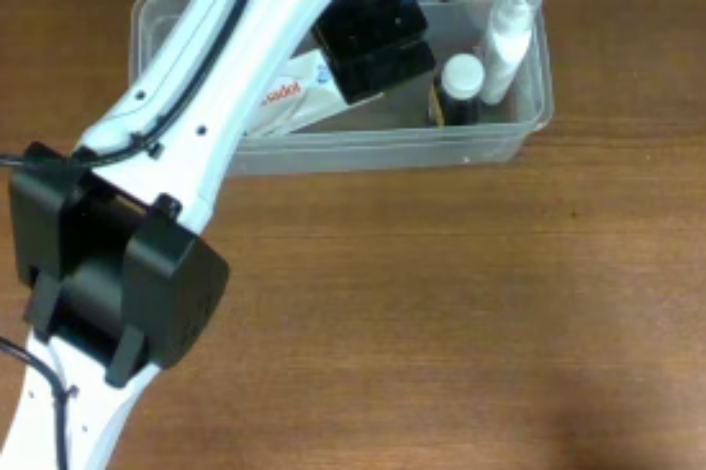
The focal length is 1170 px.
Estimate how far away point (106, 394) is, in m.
0.593
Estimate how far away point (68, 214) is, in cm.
58.6
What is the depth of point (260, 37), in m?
0.541
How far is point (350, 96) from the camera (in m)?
0.734
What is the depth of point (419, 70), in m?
0.747
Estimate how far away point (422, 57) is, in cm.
75.0
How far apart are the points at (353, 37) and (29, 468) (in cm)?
31.0
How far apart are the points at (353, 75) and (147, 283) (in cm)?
25.6
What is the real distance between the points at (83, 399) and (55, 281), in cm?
7.1
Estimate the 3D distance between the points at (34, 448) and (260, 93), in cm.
23.1
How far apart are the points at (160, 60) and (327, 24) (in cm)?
20.3
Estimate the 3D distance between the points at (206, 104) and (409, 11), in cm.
23.1
